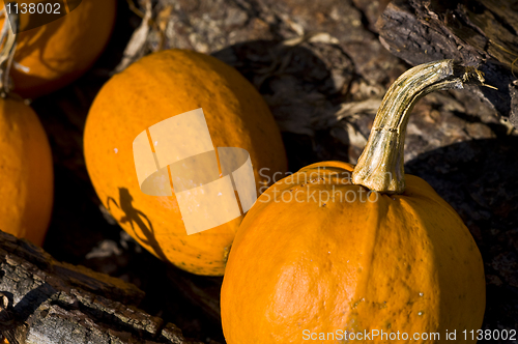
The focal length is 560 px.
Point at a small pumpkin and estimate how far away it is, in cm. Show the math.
Position in the image: (154, 106)
Edges: (161, 257), (188, 52)
Apparent span = sqrt((188 - 161)^2 + (257 - 52)^2) = 207 px
True span: about 13.7 cm
Depth = focal length * true span / apparent span = 560 * 13.7 / 207 = 37.1 cm
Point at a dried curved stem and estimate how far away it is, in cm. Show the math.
Position in the image: (396, 121)
Edges: (362, 184), (445, 60)
Apparent span = sqrt((445 - 362)^2 + (184 - 60)^2) = 149 px
True span: about 8.7 cm
Depth = focal length * true span / apparent span = 560 * 8.7 / 149 = 32.7 cm
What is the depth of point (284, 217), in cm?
31.2
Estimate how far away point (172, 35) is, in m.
0.469
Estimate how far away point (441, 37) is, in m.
0.357
